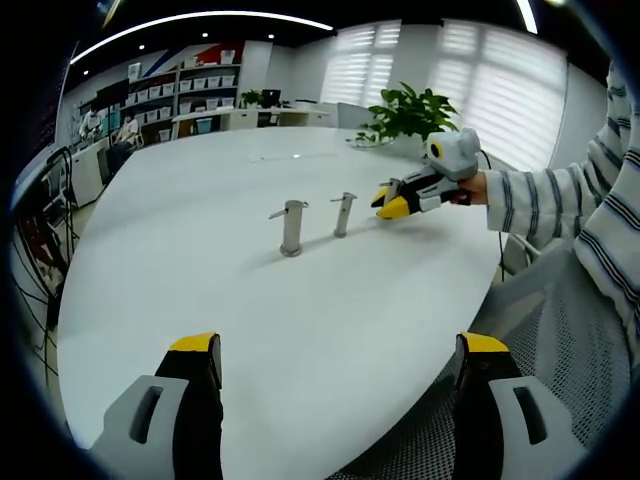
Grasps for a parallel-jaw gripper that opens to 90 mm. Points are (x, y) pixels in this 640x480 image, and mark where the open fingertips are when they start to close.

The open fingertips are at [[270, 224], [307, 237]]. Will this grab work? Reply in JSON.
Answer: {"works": true}

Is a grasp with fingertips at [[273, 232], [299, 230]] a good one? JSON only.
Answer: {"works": false, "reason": "too_narrow"}

